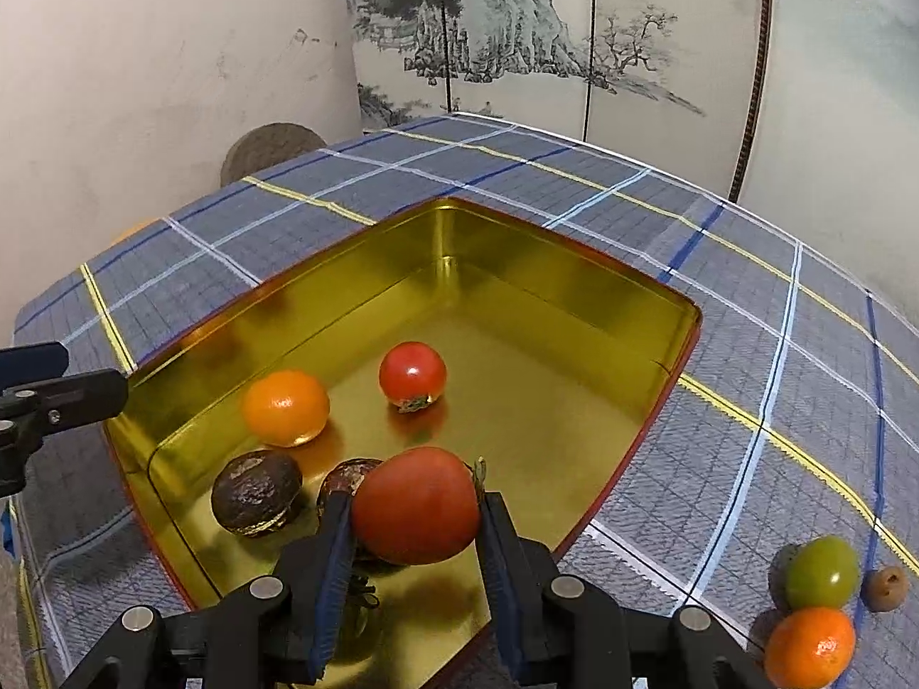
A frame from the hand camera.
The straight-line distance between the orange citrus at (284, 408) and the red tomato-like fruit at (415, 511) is 0.098 meters.
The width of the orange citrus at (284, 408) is 0.038 meters.
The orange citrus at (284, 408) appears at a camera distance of 0.179 meters.
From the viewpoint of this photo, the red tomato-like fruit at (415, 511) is 0.101 meters away.
